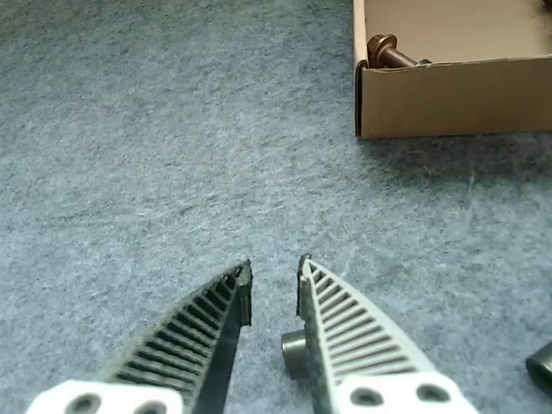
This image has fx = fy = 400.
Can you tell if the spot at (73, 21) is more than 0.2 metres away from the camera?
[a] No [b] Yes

b

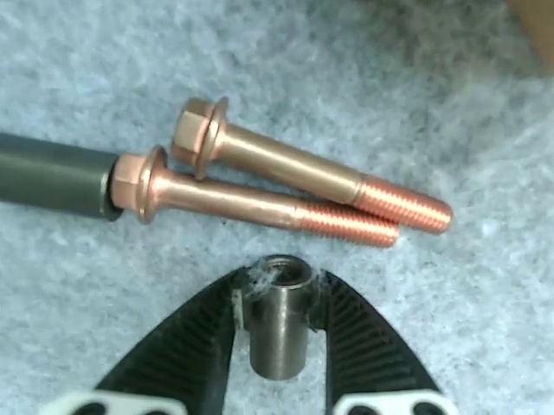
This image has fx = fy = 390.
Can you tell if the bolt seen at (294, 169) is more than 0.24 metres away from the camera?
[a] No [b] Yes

a

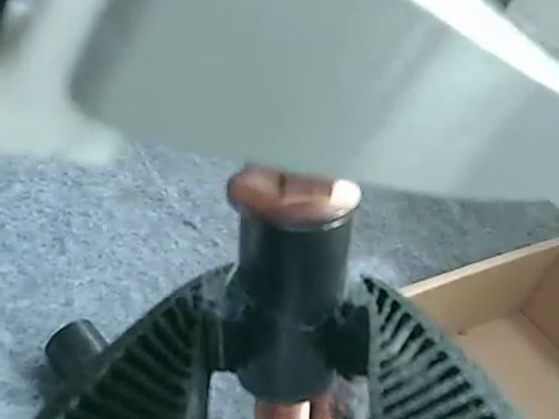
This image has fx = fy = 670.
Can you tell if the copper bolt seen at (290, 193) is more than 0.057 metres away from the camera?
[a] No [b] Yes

b

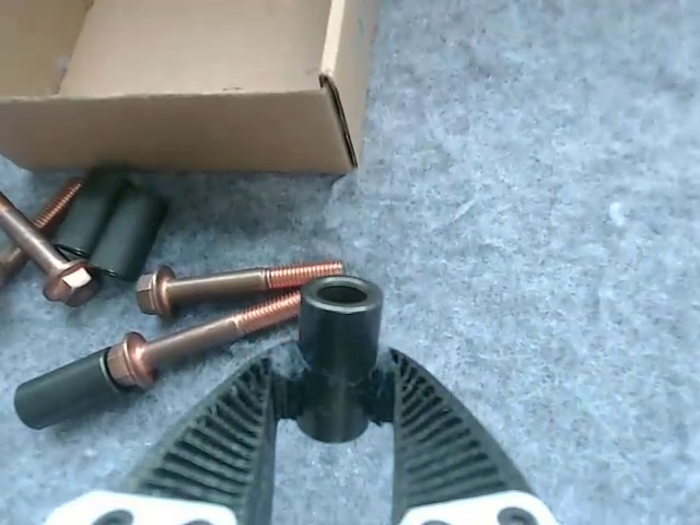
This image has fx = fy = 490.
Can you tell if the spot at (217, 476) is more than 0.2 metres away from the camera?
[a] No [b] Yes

a

